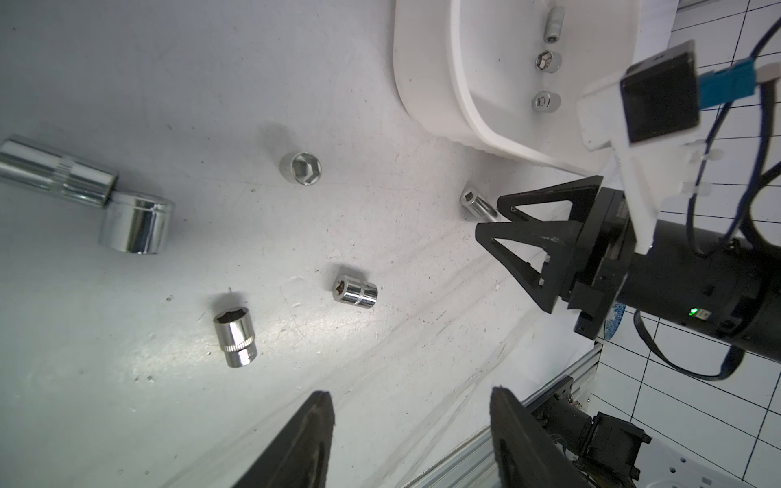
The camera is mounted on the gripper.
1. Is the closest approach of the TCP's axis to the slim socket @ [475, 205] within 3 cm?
no
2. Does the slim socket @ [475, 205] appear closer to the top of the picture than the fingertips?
Yes.
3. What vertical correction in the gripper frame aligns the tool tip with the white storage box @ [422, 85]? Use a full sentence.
The up/down move of the end effector in its own frame that lines it up with the white storage box @ [422, 85] is 3.7 in up.
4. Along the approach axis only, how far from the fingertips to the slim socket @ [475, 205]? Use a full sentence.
The forward distance from the fingertips along the approach axis to the slim socket @ [475, 205] is 6.7 in.
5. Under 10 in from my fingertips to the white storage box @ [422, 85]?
yes
